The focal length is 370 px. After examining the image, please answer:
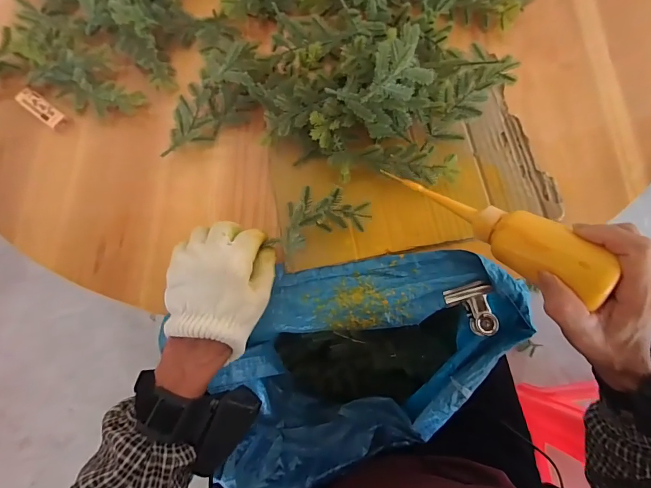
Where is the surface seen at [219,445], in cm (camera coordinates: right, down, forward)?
(-8.8, 16.9, 32.9)

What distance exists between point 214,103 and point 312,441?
45.0 cm

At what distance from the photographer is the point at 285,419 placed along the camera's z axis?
52.7cm

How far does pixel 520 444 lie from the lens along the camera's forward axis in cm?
53.3

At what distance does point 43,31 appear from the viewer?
0.494 metres

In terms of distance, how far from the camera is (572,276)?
0.798 ft

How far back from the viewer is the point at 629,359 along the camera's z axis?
0.247 metres

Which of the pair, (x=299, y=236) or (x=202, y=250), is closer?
(x=202, y=250)

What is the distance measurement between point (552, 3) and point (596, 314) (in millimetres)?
429

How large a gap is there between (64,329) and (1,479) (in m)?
0.422

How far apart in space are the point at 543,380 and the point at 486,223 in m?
0.892

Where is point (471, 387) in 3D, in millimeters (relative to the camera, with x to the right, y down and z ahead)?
(174, 170, 431)

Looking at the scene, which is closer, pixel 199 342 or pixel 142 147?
pixel 199 342

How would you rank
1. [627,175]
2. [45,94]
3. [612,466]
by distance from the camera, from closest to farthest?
[612,466], [627,175], [45,94]

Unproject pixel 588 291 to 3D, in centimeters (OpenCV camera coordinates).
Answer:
(18.1, 3.3, 23.9)

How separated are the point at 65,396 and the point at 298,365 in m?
1.150

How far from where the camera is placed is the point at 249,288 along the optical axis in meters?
0.339

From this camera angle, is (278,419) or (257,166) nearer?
(257,166)

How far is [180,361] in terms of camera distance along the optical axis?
32.1cm

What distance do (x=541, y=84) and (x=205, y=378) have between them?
0.483 metres

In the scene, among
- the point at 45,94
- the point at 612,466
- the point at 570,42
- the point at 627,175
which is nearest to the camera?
the point at 612,466

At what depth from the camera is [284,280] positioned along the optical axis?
40.2 centimetres

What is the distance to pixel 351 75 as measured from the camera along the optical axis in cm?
37.9
